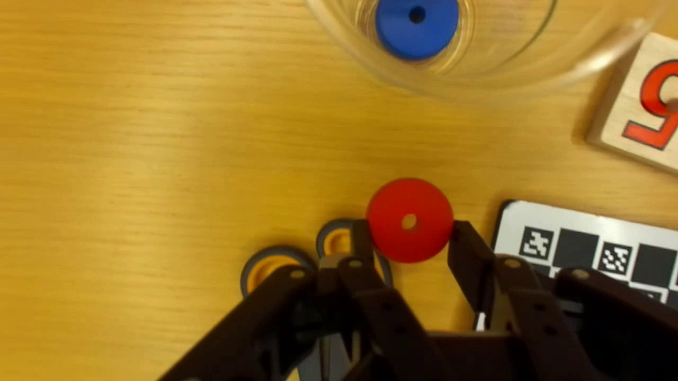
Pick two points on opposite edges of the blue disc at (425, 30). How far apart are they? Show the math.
Real size ≈ 3.5 cm
Opposite edges: (376, 30), (455, 30)
Apparent size = 455 - 376 = 79 px
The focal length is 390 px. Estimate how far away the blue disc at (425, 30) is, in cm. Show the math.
Distance from the camera = focal length * real size / apparent size = 390 * 3.5 / 79 = 17.3 cm
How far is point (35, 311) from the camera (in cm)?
20.9
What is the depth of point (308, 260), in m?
0.195
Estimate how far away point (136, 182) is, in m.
0.199
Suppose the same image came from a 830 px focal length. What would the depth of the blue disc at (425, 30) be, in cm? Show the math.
Distance from the camera = focal length * real size / apparent size = 830 * 3.5 / 79 = 36.8 cm
